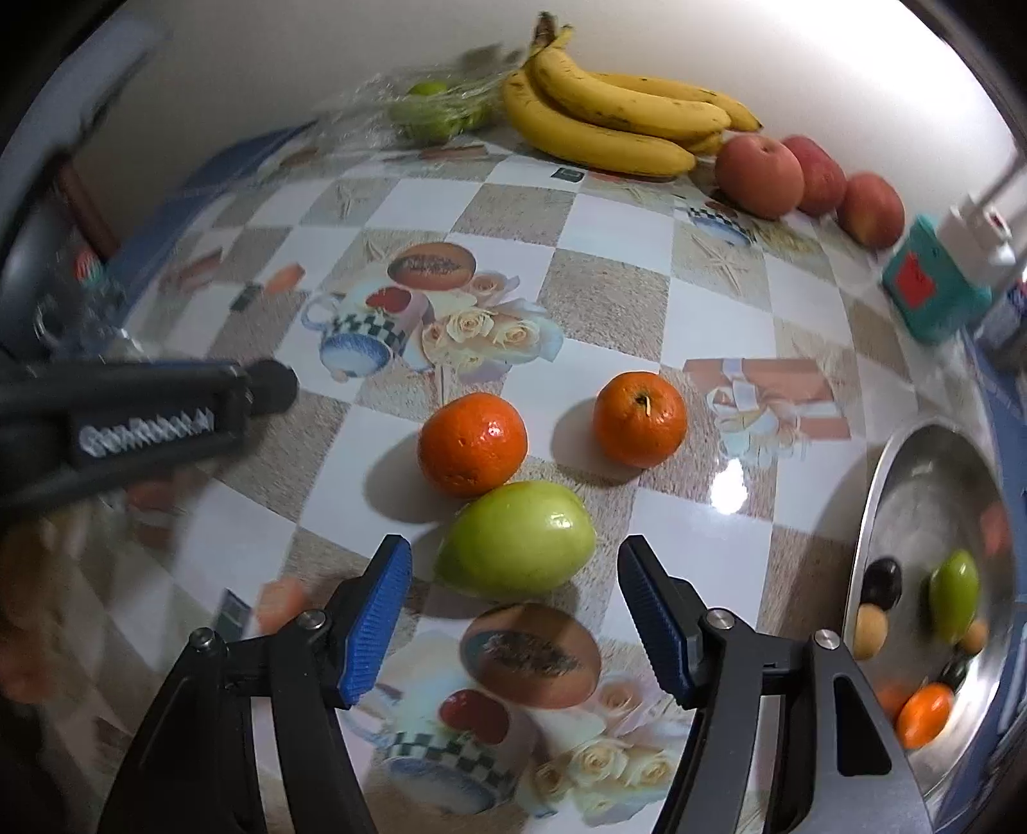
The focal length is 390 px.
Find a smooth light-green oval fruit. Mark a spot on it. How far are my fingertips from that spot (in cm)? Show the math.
Where the fingertips would meet: at (514, 549), depth ≈ 12.9 cm
Smooth light-green oval fruit: at (526, 537), depth ≈ 11.3 cm
Ahead = object depth − fingertip depth = 11.3 − 12.9 = -1.6 cm
Right of the fingertips ≈ 0.3 cm
Down from the fingertips ≈ -0.8 cm
Straight-line distance = √(ahead² + right² + down²) = √((-1.6)² + 0.3² + (-0.8)²) = 1.8 cm
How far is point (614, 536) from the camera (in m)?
0.147
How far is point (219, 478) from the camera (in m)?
0.162
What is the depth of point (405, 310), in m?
0.193
